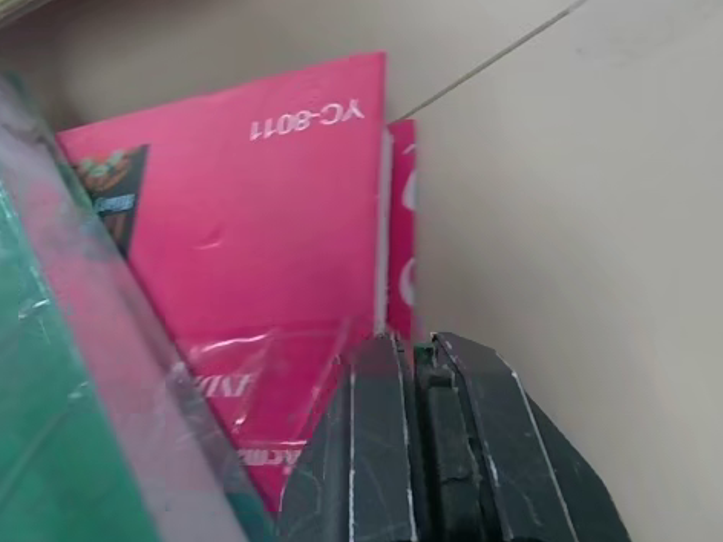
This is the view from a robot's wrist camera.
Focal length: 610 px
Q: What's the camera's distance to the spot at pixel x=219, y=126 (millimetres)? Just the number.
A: 137
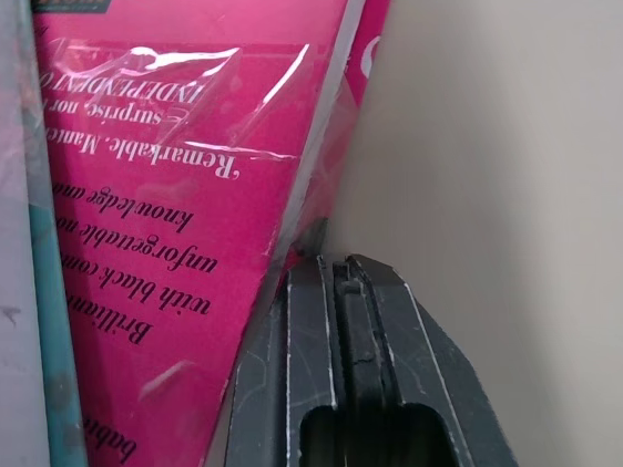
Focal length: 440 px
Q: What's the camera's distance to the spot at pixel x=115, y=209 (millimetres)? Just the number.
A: 92
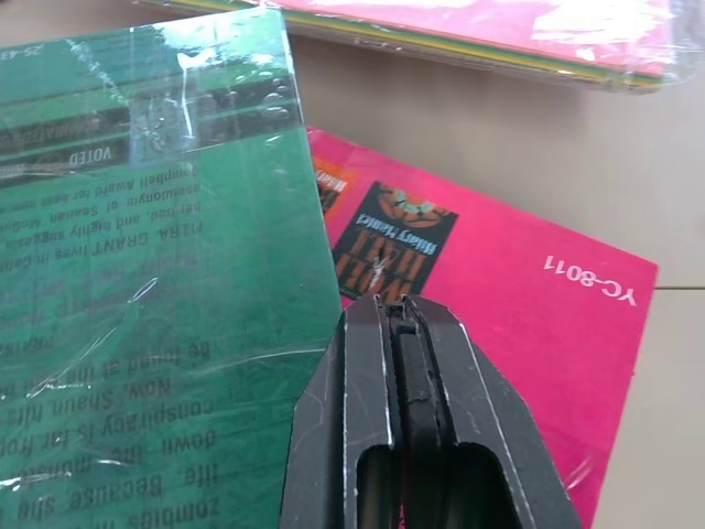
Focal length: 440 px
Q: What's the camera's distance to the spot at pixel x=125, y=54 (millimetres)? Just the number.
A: 141
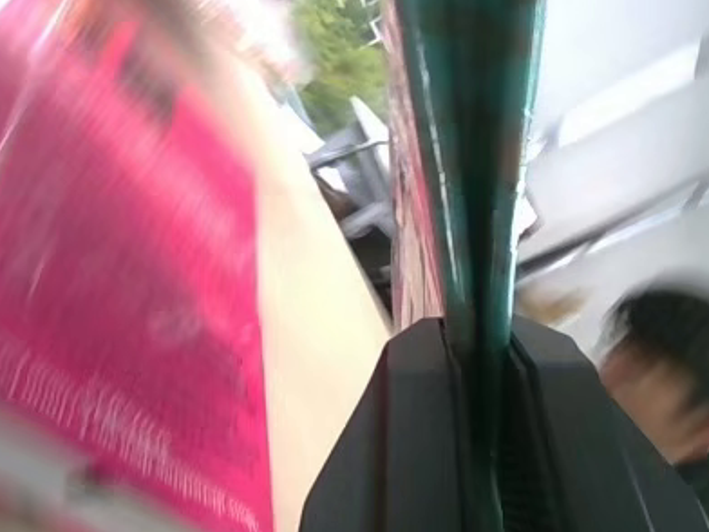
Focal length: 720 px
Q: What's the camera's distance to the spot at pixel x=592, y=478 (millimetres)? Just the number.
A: 60
